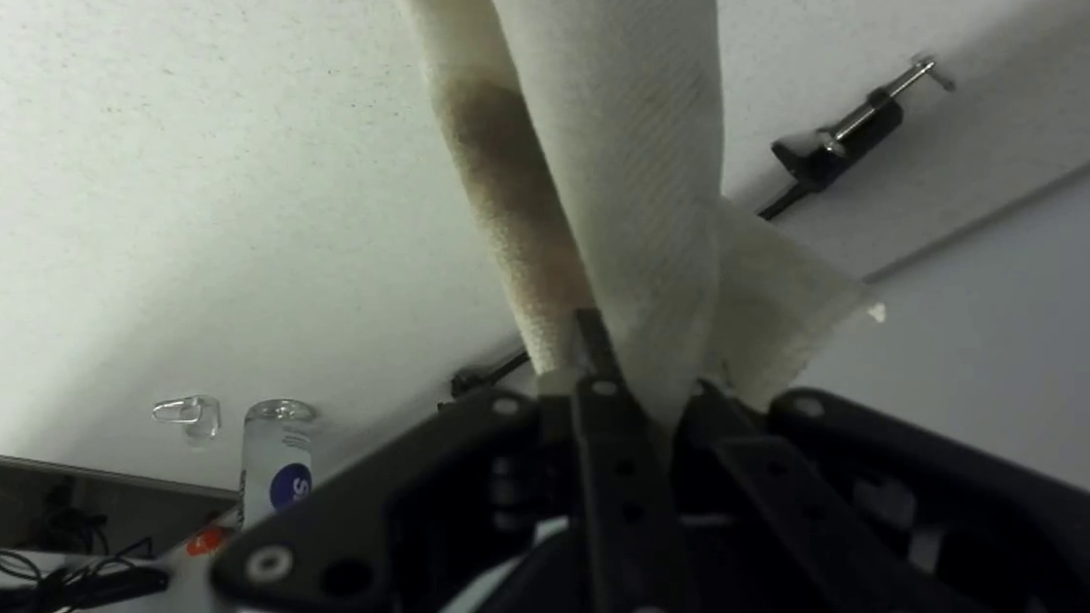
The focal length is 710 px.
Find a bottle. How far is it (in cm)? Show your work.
Location: (277, 463)
Endpoints: (241, 462), (310, 467)
Apparent size = sqrt((310 - 241)**2 + (467 - 462)**2) = 69 px
Real size ~ 7.1 cm
Depth = focal length * real size / apparent size = 710 * 7.1 / 69 = 73.1 cm
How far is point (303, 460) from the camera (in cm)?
75.9
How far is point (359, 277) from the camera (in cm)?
63.1
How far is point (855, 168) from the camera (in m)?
0.579
